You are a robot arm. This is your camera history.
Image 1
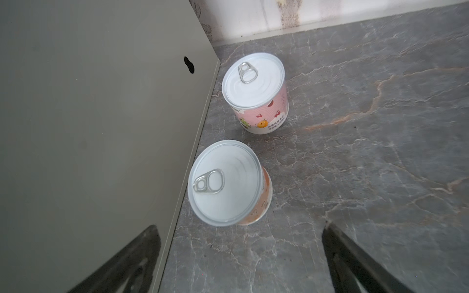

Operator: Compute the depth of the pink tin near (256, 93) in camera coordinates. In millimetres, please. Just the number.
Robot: 188
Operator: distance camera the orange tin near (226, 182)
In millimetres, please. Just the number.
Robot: 161
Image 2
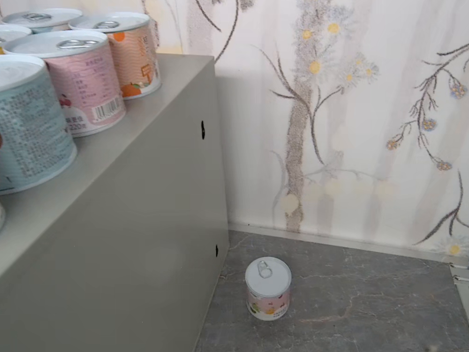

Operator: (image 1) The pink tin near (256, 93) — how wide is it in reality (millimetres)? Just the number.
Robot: 72
